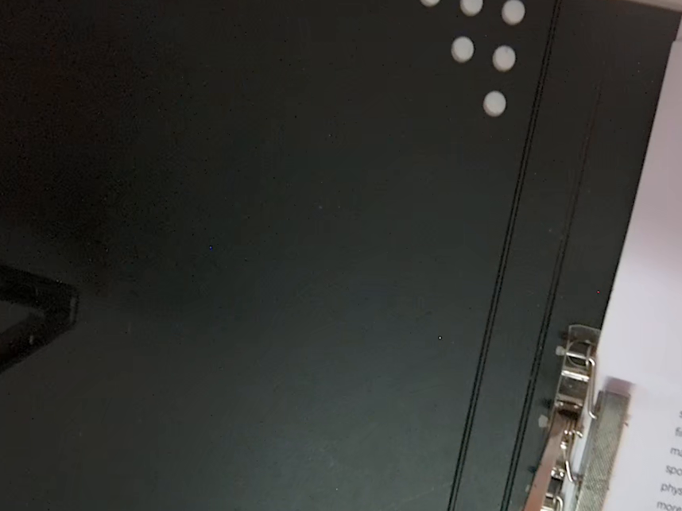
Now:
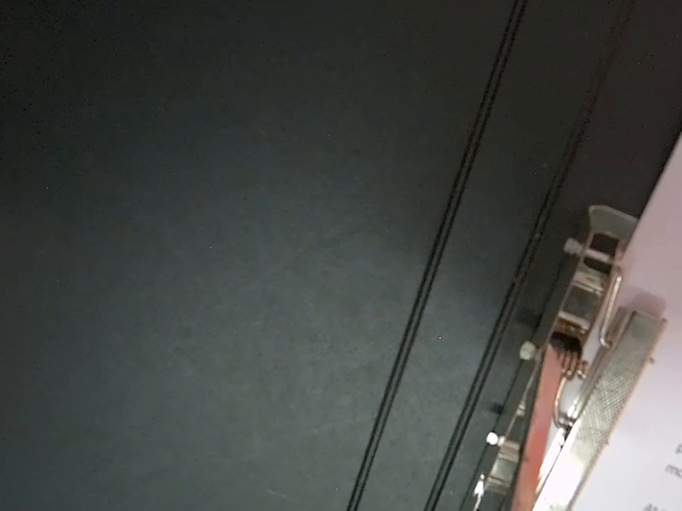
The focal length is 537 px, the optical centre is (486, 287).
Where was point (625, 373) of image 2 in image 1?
[610, 435]
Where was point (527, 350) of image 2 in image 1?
[543, 421]
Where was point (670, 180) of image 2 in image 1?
[614, 304]
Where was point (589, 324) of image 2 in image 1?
[581, 402]
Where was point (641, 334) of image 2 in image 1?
[616, 406]
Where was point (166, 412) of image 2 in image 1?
[316, 494]
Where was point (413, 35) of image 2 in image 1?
[455, 245]
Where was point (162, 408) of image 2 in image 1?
[314, 492]
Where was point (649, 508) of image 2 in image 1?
out of view
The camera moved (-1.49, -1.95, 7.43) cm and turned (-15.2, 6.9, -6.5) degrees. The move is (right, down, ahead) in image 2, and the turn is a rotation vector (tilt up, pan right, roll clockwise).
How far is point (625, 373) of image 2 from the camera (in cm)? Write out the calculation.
Match in image 1: (610, 435)
Lens distortion: small, but non-square pixels can throw off triangulation
Depth by eye ≈ 13.0 cm
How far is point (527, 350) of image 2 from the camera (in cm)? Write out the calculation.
Match in image 1: (543, 421)
Lens distortion: small, but non-square pixels can throw off triangulation
Depth by eye ≈ 12.8 cm
